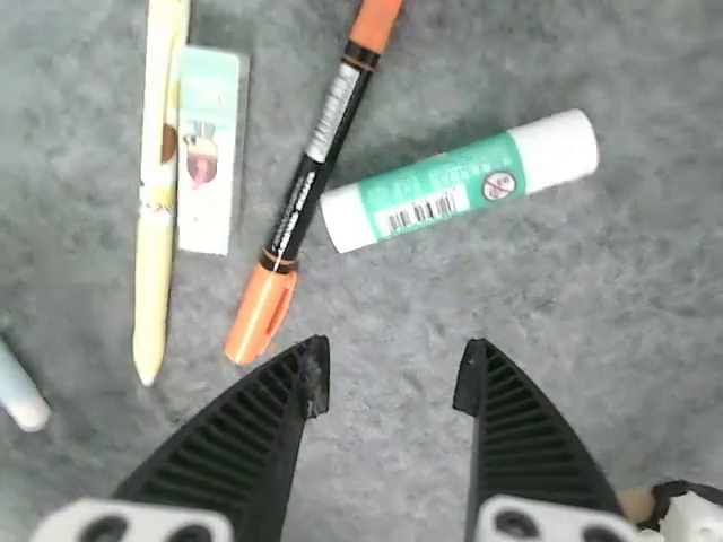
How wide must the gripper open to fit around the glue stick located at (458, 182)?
Approximately 1.8 cm
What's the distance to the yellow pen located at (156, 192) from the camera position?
Approximately 15.9 cm
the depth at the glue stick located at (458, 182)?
Approximately 14.8 cm
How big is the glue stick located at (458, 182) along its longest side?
Approximately 8.1 cm
